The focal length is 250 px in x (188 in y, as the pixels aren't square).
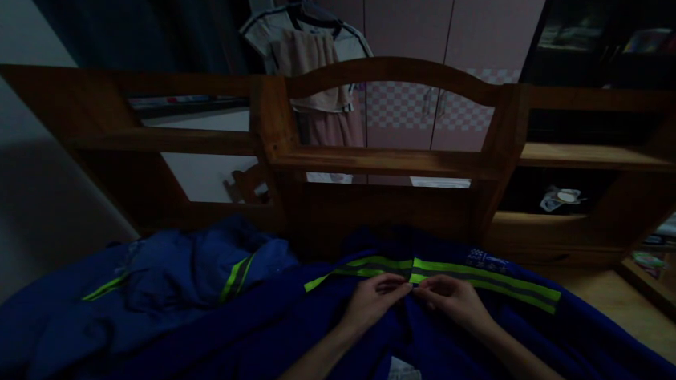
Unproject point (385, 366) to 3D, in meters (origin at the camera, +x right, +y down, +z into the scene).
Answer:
(0.056, 0.285, 0.278)

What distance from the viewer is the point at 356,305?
1.069 feet

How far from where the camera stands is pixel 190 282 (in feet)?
1.34

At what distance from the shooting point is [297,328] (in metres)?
0.34

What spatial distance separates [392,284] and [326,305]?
4.23 inches

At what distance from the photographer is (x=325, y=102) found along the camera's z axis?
47.81 inches

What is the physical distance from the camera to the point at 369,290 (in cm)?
34.9

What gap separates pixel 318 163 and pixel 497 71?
1389mm

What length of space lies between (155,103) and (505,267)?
1.14 meters

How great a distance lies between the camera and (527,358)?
23.1 cm

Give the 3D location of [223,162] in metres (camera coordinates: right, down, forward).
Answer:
(-0.387, -0.122, 1.006)

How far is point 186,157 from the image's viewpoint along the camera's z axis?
0.97 meters

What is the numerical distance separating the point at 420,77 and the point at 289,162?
271 millimetres

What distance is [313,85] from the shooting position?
441 millimetres

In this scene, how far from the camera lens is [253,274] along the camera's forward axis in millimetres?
394

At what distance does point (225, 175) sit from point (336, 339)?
0.91 metres

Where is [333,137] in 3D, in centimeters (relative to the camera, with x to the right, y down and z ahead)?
(-1.1, -36.5, 137.4)
